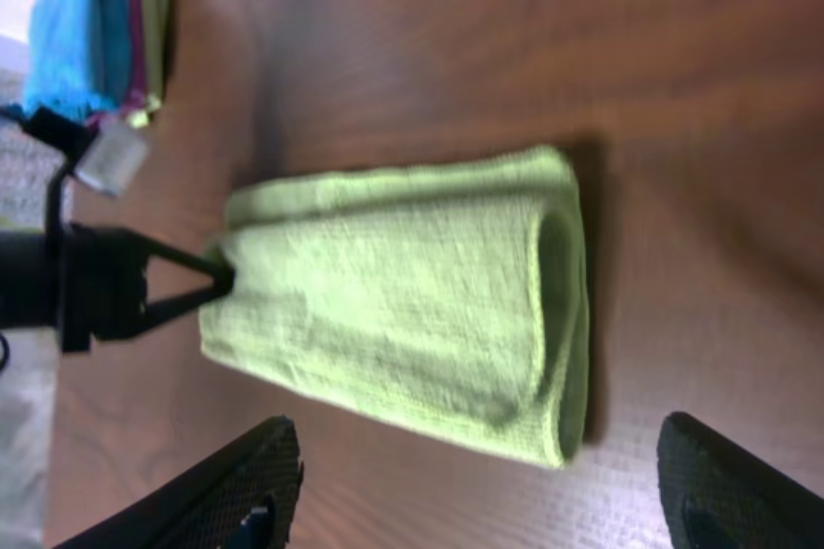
The gripper's remaining advance to be level with the green cloth at pixel <403, 311> is 10.9 centimetres.
In this image, the green cloth at pixel <403, 311> sits on the gripper's left.
